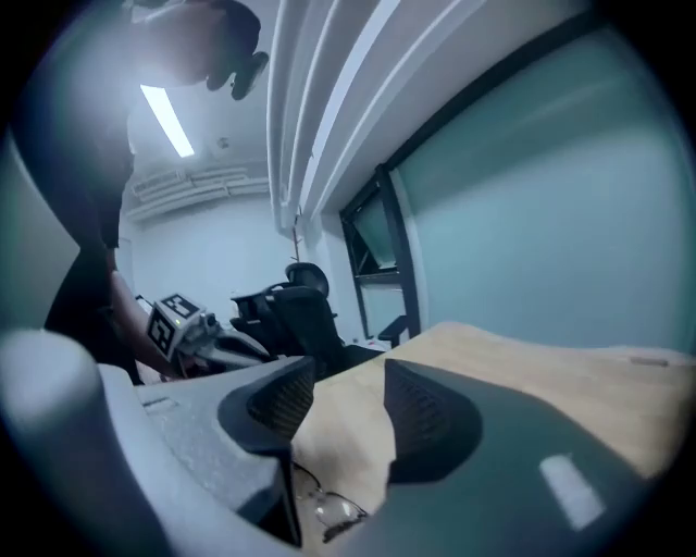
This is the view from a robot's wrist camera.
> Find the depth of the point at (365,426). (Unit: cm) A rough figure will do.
25
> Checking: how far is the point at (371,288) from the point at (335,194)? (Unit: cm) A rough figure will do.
114
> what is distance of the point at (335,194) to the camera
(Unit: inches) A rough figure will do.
61
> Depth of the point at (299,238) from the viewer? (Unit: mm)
2769
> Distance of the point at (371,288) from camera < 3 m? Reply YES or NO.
YES
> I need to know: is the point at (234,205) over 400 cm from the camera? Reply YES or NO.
NO
